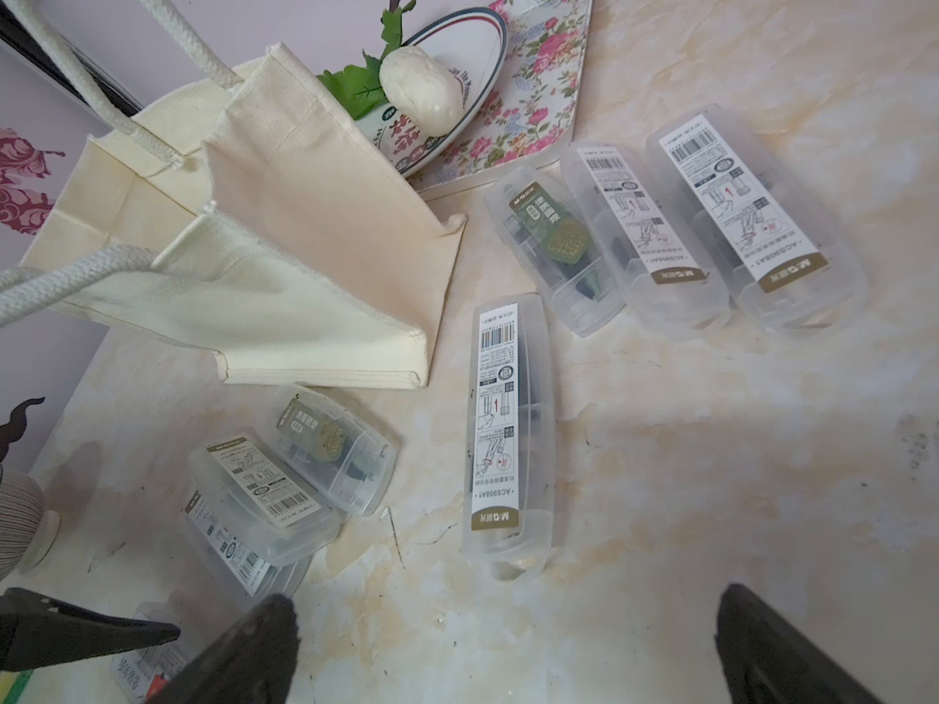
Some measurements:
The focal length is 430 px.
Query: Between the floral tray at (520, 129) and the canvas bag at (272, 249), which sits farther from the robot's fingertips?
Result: The floral tray
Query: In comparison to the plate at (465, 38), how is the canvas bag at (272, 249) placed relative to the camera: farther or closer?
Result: Closer
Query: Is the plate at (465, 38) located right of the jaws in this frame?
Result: No
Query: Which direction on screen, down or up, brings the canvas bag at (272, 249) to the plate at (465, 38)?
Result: Up
